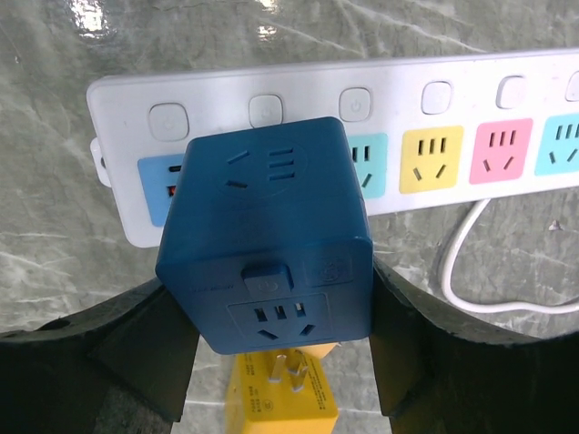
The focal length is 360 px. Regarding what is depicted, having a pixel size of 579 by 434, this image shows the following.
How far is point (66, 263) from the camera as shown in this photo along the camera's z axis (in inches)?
7.93

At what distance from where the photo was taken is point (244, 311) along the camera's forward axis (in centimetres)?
11.2

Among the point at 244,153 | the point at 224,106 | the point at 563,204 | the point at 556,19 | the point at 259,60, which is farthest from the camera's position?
the point at 563,204

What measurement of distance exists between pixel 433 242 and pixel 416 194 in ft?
0.249

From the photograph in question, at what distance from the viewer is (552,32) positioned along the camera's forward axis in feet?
0.673

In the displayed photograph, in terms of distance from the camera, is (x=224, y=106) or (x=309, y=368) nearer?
(x=224, y=106)

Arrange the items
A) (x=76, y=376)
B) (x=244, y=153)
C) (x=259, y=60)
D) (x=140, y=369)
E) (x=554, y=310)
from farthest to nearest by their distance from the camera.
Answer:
1. (x=554, y=310)
2. (x=259, y=60)
3. (x=244, y=153)
4. (x=140, y=369)
5. (x=76, y=376)

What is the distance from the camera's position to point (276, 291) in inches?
4.05

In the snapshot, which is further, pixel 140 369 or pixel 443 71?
pixel 443 71

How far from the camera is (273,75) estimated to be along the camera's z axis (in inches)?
6.04

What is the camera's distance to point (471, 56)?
16.8 cm

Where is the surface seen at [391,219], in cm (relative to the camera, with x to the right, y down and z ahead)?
(6.8, 0.2, 23.6)

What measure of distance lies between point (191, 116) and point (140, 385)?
107 millimetres

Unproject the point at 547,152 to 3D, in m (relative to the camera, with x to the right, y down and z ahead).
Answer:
(0.145, -0.036, 0.196)

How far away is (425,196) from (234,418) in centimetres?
18.0

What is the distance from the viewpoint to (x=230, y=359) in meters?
0.257

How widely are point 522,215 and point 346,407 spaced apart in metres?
0.213

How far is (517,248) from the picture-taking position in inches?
10.79

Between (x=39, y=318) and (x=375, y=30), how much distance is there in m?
0.249

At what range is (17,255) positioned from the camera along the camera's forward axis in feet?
0.637

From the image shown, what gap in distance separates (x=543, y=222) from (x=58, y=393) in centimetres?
31.4

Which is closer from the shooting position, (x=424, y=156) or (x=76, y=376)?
(x=76, y=376)

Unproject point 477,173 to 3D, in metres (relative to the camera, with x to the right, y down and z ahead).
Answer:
(0.103, -0.024, 0.193)
